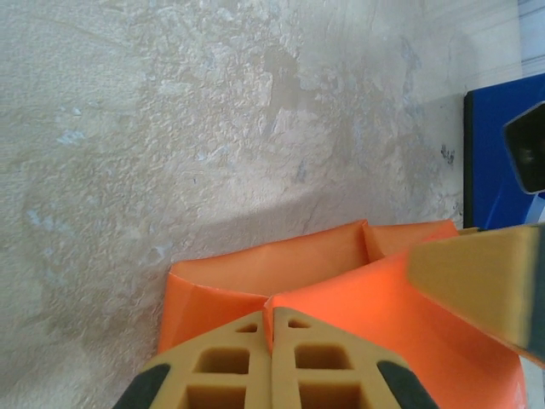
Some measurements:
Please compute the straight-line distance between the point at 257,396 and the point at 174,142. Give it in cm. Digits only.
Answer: 8.8
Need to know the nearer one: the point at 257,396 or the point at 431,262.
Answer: point at 257,396
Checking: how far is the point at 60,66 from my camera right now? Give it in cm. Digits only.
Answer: 9.4
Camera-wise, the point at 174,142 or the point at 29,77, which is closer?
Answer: point at 29,77
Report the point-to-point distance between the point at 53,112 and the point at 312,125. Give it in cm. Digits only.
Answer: 11.2
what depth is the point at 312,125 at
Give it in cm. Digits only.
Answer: 16.7
